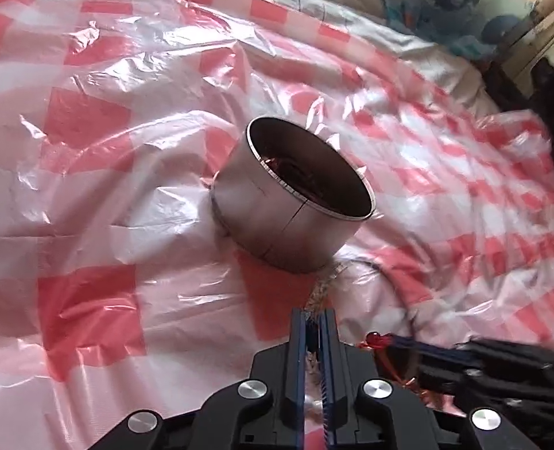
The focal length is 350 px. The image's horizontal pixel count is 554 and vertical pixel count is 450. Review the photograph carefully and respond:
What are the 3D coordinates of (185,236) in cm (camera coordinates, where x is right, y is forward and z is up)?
(-5.1, 19.0, -0.6)

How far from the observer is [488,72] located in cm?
101.9

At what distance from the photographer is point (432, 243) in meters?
0.301

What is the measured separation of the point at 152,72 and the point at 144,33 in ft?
0.297

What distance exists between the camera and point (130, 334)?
143mm

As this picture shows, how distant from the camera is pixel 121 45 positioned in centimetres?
24.6

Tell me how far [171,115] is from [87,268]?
128 mm

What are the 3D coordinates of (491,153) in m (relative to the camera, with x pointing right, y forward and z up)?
(0.508, 0.722, 0.175)

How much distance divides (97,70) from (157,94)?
0.047 metres

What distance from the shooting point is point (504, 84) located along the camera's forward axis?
976 mm

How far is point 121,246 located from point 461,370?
17.9 centimetres

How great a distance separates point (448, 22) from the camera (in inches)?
43.15

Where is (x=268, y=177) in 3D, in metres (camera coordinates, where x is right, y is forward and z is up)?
(-0.005, 0.185, 0.025)

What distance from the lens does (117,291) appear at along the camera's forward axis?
0.157 meters

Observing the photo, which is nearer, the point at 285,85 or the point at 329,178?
the point at 329,178

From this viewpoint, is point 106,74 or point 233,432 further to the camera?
point 106,74

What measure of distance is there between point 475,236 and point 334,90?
0.253 meters

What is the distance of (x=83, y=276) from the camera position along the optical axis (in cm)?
15.0

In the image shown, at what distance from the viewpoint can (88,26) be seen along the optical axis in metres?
0.236

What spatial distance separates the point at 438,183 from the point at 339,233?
240 mm

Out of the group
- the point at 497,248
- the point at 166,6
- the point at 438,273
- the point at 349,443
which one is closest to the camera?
the point at 349,443

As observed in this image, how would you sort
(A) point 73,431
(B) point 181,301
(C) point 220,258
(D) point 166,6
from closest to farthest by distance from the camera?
(A) point 73,431, (B) point 181,301, (C) point 220,258, (D) point 166,6

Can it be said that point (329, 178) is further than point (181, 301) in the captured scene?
Yes
